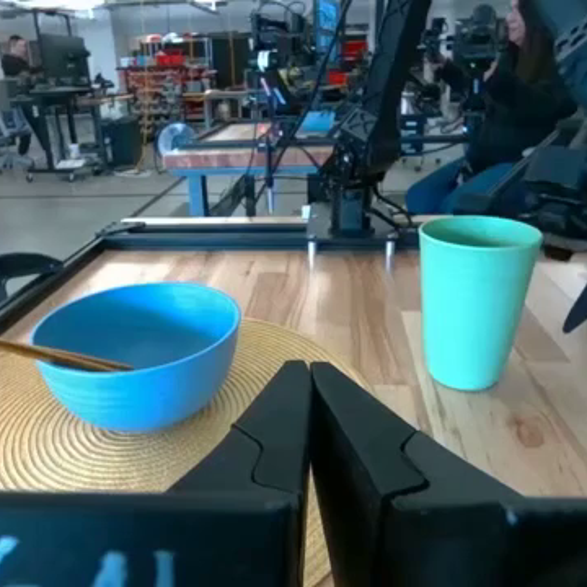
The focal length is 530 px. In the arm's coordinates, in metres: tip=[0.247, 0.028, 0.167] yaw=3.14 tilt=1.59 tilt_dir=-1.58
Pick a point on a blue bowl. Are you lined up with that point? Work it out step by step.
Blue bowl: pixel (160, 326)
Where the gripper would land if lowered vertically: below the image
Error right in the image ≈ -0.112 m
Error up in the image ≈ 0.341 m
Image right, in the arm's axes = (cos(yaw), sin(yaw)) = (cos(3.14), sin(3.14)) = (-1.000, 0.002)
Image up, in the arm's axes = (-sin(yaw), cos(yaw)) = (-0.002, -1.000)
Move = error right × image right + error up × image up = -0.112 × (-1.000, 0.002) + 0.341 × (-0.002, -1.000) = (0.111, -0.341) m
Goal = tip + move = (0.247, 0.028) + (0.111, -0.341) = (0.358, -0.313) m
Length of the move = √(0.111² + (-0.341)²) = 0.359 m
Lined up (within 0.02 m)? 0.359 ≥ 0.02, so no
